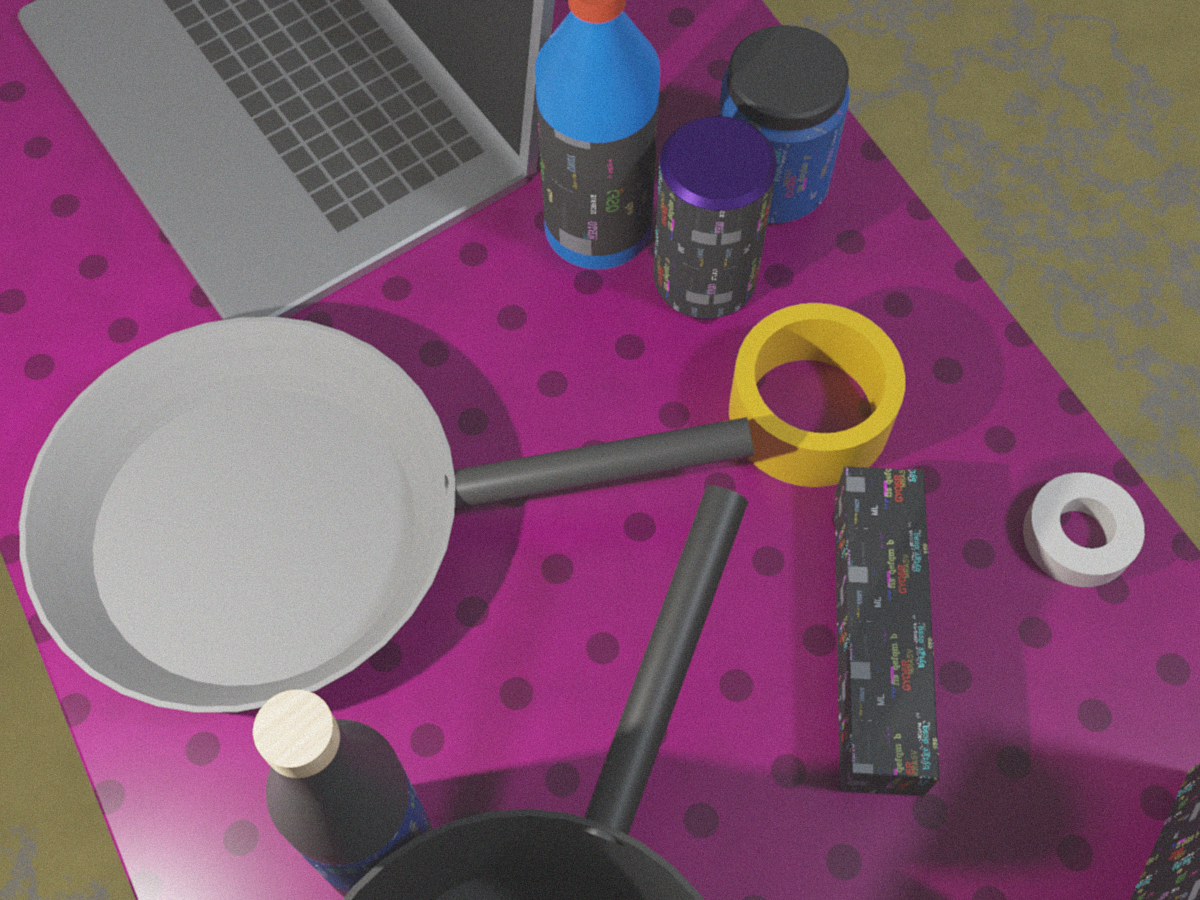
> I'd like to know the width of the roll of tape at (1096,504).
Roughly 6.2 cm
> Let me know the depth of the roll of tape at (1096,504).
Roughly 82.4 cm
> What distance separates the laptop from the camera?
Roughly 95.0 cm
